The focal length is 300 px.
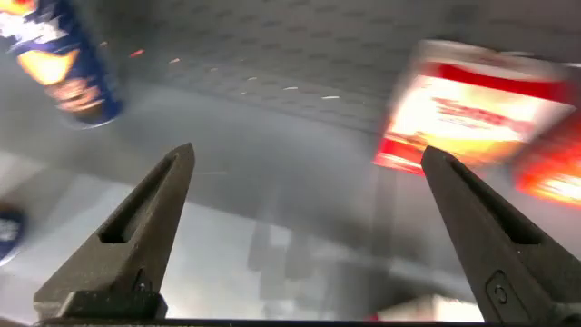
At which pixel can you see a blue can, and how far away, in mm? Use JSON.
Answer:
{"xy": [59, 63], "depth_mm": 297}

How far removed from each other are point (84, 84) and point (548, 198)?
560 mm

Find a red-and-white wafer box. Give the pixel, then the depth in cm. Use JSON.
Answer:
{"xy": [477, 108], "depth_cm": 27.3}

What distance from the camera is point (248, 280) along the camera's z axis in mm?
287

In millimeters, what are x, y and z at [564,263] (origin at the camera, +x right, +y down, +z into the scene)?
(65, 24, 69)

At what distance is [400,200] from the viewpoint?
0.343 meters

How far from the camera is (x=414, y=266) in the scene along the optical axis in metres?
0.304

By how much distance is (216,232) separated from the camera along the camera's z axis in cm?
31.2

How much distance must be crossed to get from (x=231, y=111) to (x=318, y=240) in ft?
0.669

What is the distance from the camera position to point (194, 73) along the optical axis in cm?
39.8

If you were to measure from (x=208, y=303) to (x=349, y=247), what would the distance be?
151 mm

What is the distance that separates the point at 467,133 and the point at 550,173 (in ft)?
0.411

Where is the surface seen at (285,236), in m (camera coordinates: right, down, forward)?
(-0.005, 0.081, 0.315)

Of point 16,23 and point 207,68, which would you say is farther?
point 207,68

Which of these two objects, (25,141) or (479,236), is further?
(25,141)

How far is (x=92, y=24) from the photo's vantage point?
0.371 meters

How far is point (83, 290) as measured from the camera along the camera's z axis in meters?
0.060

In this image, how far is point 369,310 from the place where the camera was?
11.01 inches

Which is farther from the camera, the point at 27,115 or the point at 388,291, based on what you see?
the point at 27,115
